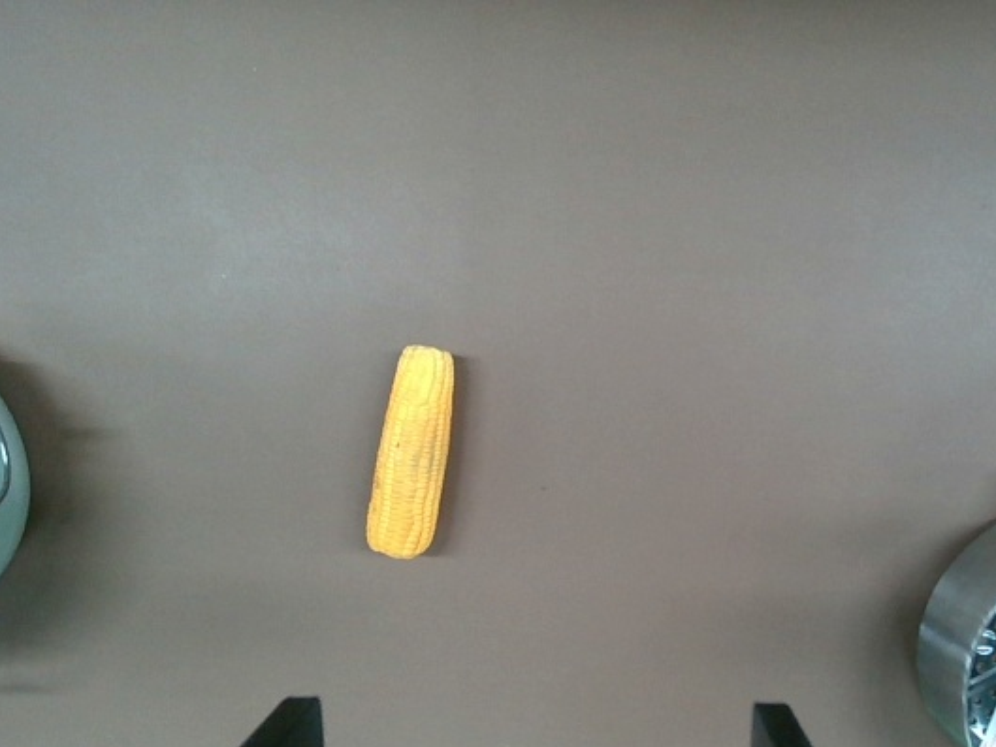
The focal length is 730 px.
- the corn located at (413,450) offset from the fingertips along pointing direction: 14 inches
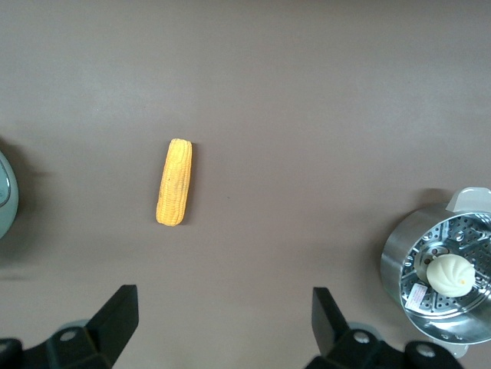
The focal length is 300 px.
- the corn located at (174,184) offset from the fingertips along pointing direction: 14 inches
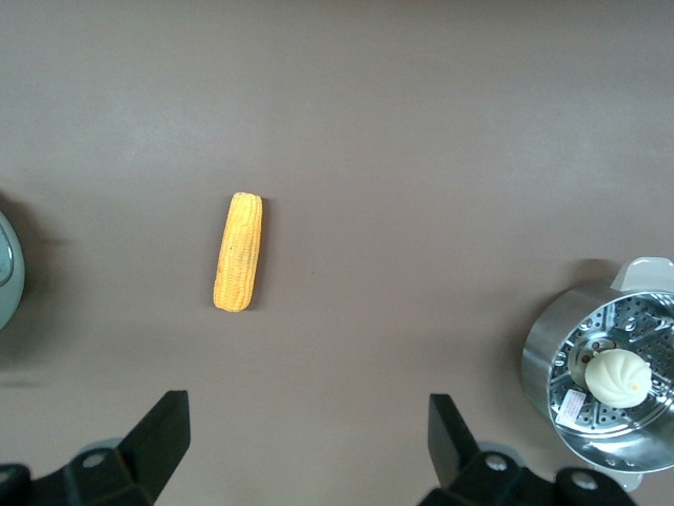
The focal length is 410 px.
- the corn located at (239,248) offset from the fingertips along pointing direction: 14 inches
